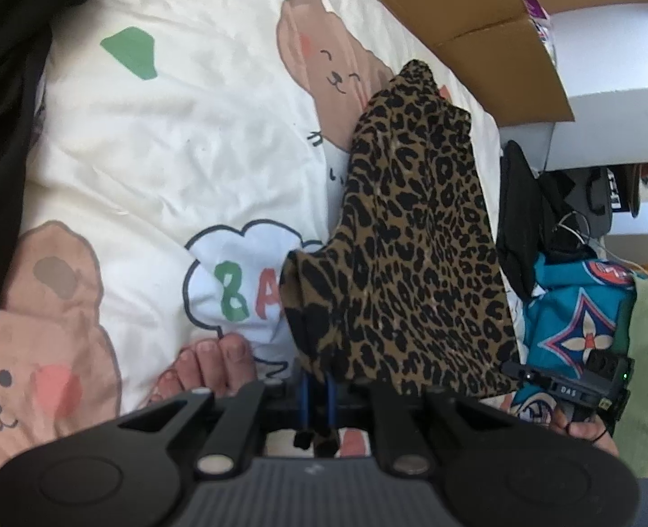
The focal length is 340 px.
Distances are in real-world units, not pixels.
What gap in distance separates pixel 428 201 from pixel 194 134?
25.5 cm

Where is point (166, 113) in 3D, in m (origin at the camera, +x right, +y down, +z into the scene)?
(-0.102, -0.100, 0.185)

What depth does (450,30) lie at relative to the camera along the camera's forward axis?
44.1 cm

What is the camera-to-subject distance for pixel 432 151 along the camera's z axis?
14.35 inches

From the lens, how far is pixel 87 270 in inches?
5.93

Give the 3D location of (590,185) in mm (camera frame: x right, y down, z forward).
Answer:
(805, -250, 748)

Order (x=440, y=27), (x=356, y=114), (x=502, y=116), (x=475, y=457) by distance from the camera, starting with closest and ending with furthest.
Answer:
(x=475, y=457)
(x=356, y=114)
(x=440, y=27)
(x=502, y=116)

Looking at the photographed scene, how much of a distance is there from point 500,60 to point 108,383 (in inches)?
26.43

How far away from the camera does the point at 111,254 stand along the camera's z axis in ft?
0.529

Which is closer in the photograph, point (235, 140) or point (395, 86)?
point (235, 140)

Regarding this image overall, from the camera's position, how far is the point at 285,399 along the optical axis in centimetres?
9.6

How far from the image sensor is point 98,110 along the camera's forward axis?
0.153 m

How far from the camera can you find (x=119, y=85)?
0.161 metres

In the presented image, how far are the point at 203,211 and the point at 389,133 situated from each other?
0.661 feet

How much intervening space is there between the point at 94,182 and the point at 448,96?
52.5cm

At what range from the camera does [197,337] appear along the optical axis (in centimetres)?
19.3

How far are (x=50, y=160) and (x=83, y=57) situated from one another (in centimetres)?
7.5

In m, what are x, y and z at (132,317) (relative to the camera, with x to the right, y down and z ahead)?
(-0.110, 0.030, 0.166)

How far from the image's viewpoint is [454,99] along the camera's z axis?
492mm

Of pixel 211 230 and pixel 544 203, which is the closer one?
pixel 211 230

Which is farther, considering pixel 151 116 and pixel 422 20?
pixel 422 20

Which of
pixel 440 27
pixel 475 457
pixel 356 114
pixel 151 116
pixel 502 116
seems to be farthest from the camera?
pixel 502 116

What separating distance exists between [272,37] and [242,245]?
0.191m
